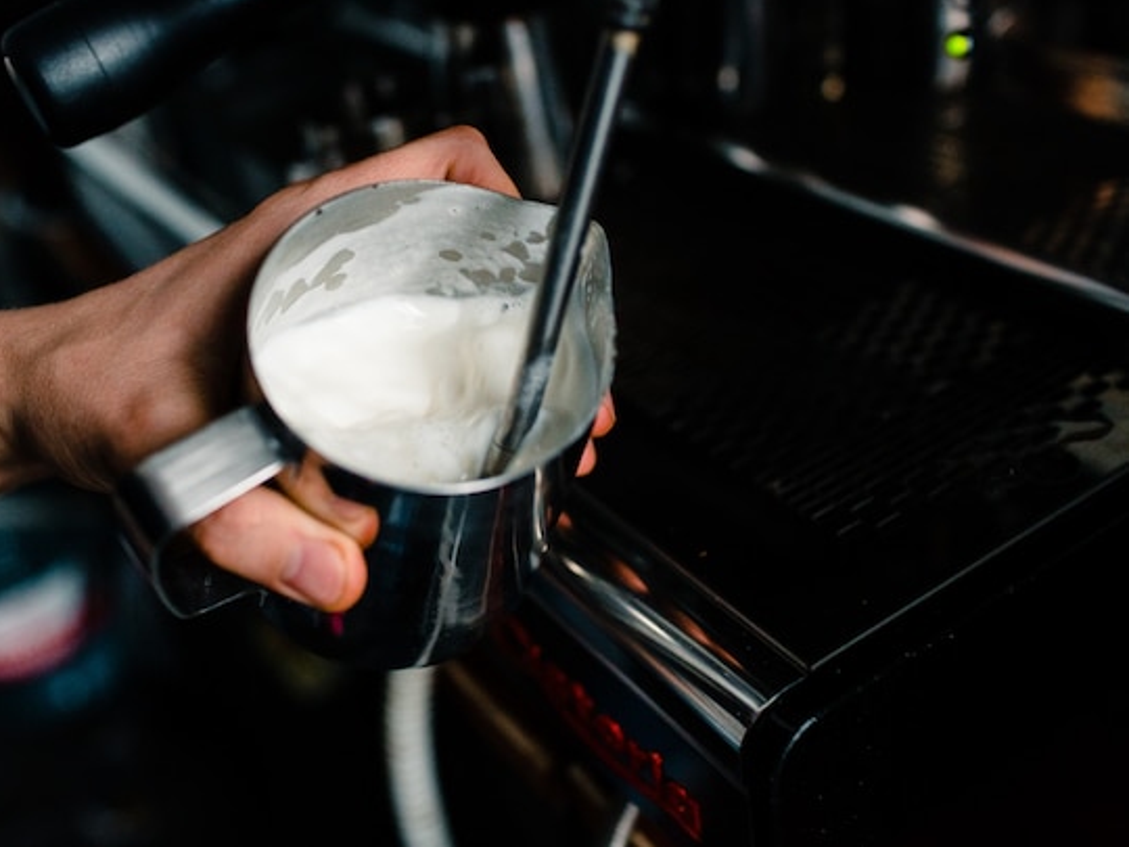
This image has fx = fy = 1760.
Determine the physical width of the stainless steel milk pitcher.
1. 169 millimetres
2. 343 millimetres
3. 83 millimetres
3
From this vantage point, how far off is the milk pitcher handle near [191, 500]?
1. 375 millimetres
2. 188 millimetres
1
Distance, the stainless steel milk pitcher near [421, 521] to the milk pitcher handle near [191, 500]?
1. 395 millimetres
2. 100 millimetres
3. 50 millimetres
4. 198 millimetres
3
